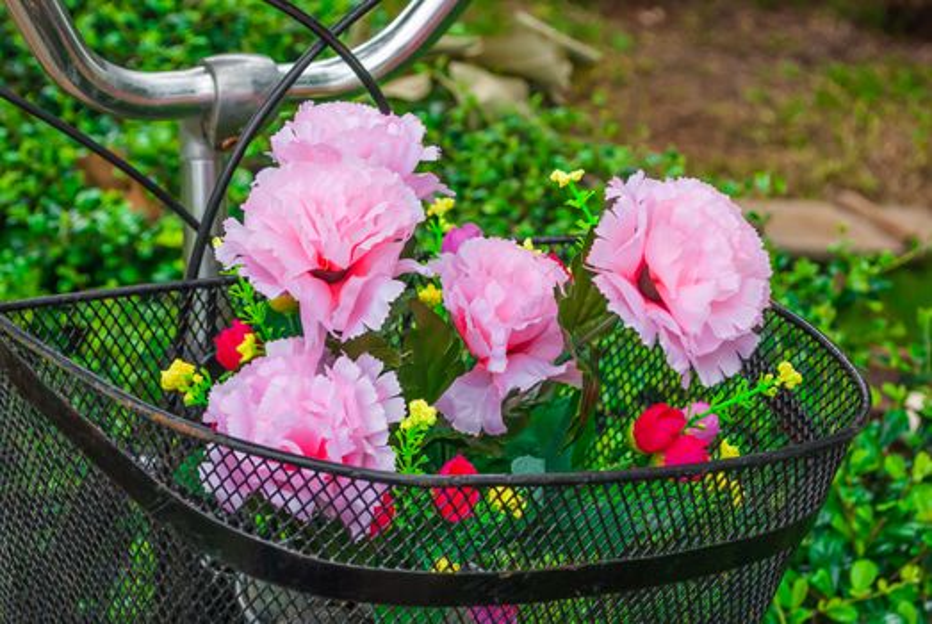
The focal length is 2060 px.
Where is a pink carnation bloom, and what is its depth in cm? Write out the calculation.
Location: (683, 273)
Opposite edges: (617, 179), (740, 368)
Span in the image = √((740 − 617)² + (368 − 179)²) = 225 px
Real span ≈ 10.4 cm
Distance = focal length × real span ÷ span in the image = 2060 × 10.4 ÷ 225 = 95.2 cm
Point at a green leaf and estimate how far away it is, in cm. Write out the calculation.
Location: (581, 300)
Opposite edges: (578, 339), (590, 232)
Span in the image = √((590 − 578)² + (339 − 232)²) = 108 px
Real span ≈ 5.3 cm
Distance = focal length × real span ÷ span in the image = 2060 × 5.3 ÷ 108 = 101.1 cm
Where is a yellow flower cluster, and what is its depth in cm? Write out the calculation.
Location: (724, 478)
Opposite edges: (724, 439), (735, 505)
Span in the image = √((735 − 724)² + (505 − 439)²) = 67 px
Real span ≈ 3.0 cm
Distance = focal length × real span ÷ span in the image = 2060 × 3.0 ÷ 67 = 92.2 cm
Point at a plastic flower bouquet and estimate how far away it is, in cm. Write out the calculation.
Location: (462, 334)
Opposite edges: (163, 377), (788, 355)
Span in the image = √((788 − 163)² + (377 − 355)²) = 625 px
Real span ≈ 29.2 cm
Distance = focal length × real span ÷ span in the image = 2060 × 29.2 ÷ 625 = 96.2 cm
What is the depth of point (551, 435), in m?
1.05
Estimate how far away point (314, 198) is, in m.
0.94
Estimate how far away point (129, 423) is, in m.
0.93
